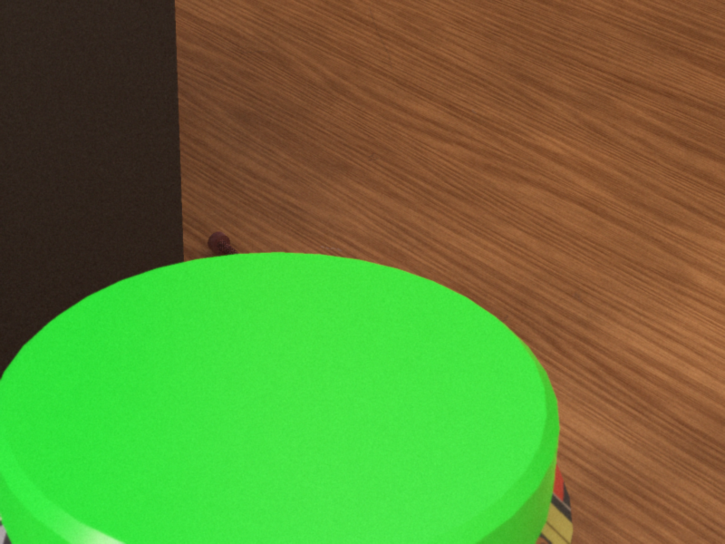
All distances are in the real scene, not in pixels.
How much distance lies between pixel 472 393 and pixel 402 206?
0.249 m

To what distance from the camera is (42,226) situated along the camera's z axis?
0.335m

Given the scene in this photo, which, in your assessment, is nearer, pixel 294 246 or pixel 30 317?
pixel 30 317

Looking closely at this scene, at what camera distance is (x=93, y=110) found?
0.337 metres

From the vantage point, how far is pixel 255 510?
21.1 cm

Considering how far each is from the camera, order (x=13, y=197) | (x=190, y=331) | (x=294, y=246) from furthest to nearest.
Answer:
(x=294, y=246)
(x=13, y=197)
(x=190, y=331)

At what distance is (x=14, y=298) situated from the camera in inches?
13.20

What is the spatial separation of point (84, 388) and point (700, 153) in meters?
0.322

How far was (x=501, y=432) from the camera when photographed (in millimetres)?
226

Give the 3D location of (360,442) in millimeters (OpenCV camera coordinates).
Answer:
(0, 23, 224)

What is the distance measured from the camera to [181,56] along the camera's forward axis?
569mm

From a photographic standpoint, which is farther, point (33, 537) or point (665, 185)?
point (665, 185)

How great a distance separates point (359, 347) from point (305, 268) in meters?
0.024

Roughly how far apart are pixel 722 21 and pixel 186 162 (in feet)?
0.739

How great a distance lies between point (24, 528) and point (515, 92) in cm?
36.0

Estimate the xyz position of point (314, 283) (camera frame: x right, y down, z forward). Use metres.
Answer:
(-0.008, 0.002, 0.259)

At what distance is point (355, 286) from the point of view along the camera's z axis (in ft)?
0.849

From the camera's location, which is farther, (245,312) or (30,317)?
(30,317)

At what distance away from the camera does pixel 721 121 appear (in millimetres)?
536

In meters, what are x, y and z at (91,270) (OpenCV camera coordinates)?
(-0.058, 0.000, 0.353)

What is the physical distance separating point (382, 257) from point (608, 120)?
118 mm

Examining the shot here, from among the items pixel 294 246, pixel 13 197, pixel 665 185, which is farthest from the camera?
pixel 665 185

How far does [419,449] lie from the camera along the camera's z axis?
0.223m
